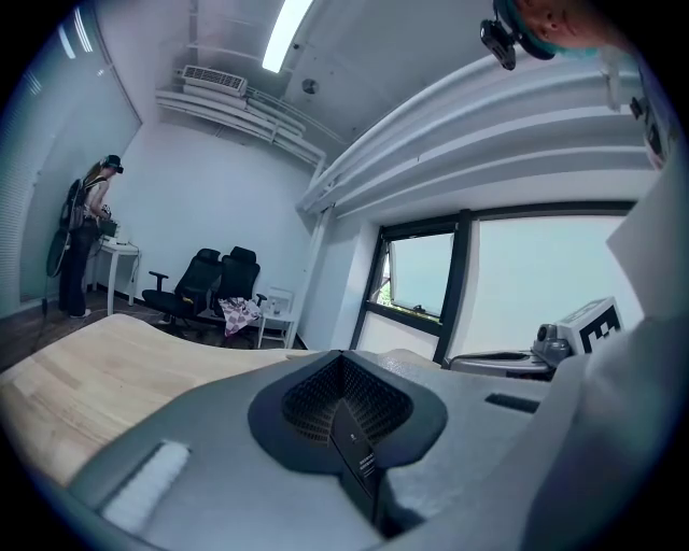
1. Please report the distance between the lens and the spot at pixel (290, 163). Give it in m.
2.267
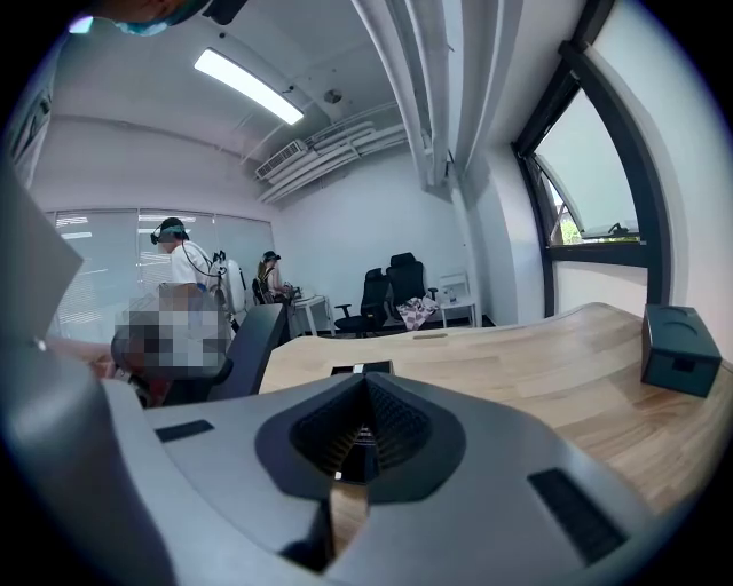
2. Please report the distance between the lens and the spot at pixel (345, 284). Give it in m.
2.817
